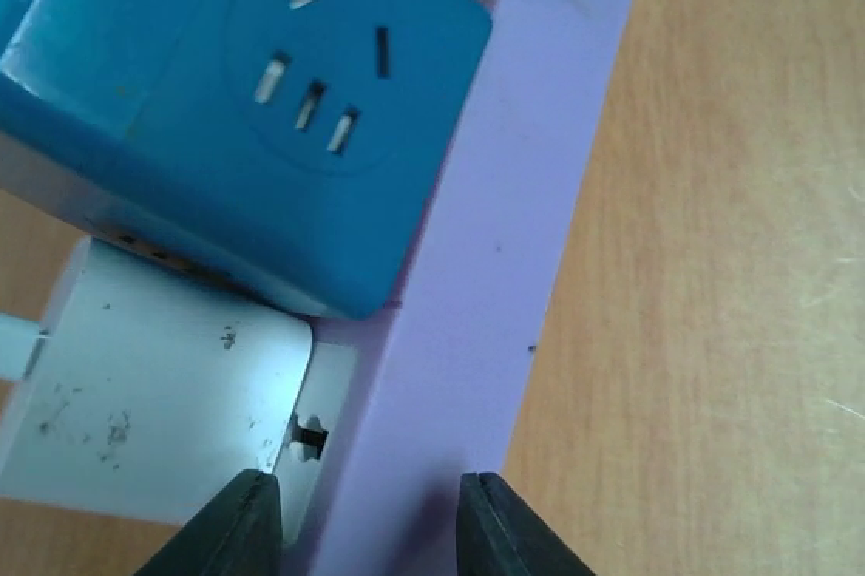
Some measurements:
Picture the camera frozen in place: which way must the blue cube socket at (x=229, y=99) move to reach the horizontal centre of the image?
Right

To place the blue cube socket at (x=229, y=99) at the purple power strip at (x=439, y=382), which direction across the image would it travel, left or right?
Right

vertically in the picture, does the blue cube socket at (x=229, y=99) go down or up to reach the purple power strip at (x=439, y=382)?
Down

